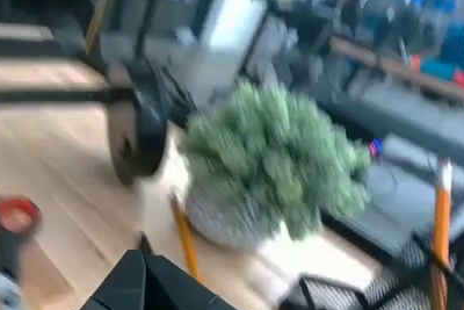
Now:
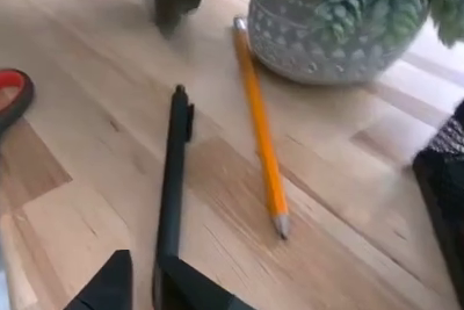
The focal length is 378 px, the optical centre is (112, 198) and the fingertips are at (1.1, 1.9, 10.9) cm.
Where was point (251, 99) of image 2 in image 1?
[187, 248]
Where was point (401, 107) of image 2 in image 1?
[272, 270]
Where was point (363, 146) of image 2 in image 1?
[252, 292]
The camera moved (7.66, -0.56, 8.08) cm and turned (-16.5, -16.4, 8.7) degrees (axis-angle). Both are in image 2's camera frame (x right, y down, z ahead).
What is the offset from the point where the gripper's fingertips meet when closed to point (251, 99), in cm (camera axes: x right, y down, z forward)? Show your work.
In image 1: (187, 248)
Lens distortion: small
Without the rotation = (187, 248) rotated by (16.5, 16.4, -8.7) degrees = (310, 115)
Parallax in x = 310 - 251 = 59 px
Pixels from centre = 310 - 112 = 198 px
Depth = (focal length · move right - pixels from centre · move ahead) / parallax = (378 · 7.66 - 198 · 8.08) / 59 = (2895.48 - 1599.84) / 59 = 1295.64 / 59 = 22.0 cm
Right of the camera = (x - centre x) · depth / focal length = (251 - 112) · 22.0 / 378 = 8.1 cm
Down from the camera = (y - centre y) · depth / focal length = (99 - 198) · 22.0 / 378 = -5.8 cm
From the fingertips = (right, down, depth) - fingertips = (8.1, -5.8, 22.0) - (1.1, 1.9, 10.9) = (7.0, -7.7, 11.1) cm
Would the fingertips close on that exact spot? no
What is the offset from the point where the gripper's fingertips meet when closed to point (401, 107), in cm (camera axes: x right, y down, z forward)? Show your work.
In image 1: (272, 270)
Lens distortion: small, but the point shifts too little to triangulate reliably
Depth by eye ≈ 21.3 cm
Right of the camera ≈ 16.5 cm
Down from the camera ≈ -5.2 cm
From the fingertips = (right, down, depth) - fingertips = (16.5, -5.2, 21.3) - (1.1, 1.9, 10.9) = (15.4, -7.1, 10.4) cm
Would the fingertips close on that exact spot? no
